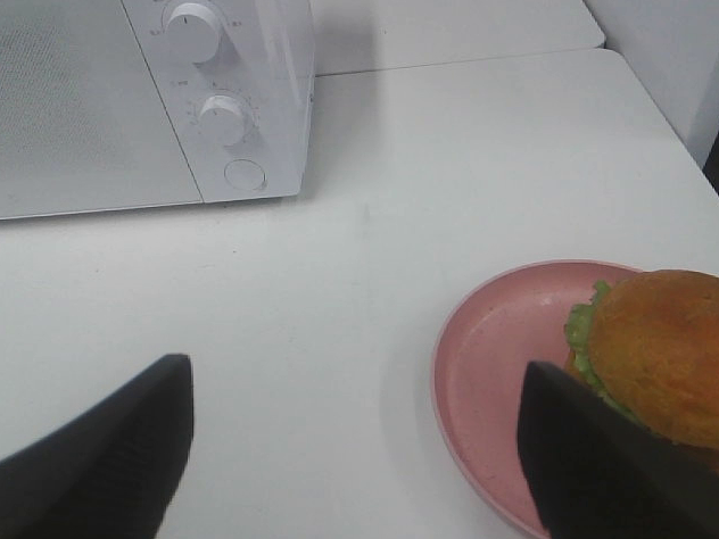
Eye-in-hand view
Q: What distance is point [492, 50] from the camera at? Give it in cm. Number only.
A: 67.7
Q: Which object has the greater depth, point [399, 22] or the pink plate at [497, 374]?
A: point [399, 22]
Q: Give the depth of the burger at [662, 351] relative to the camera. Give it in cm. Number only.
A: 26.1
Q: Which has more distance from the camera: point [624, 176] or point [471, 412]?
A: point [624, 176]
Q: If you stretched a string from point [291, 273] straight to the pink plate at [497, 374], how long would it be? Give it in cm. Number only.
A: 18.9
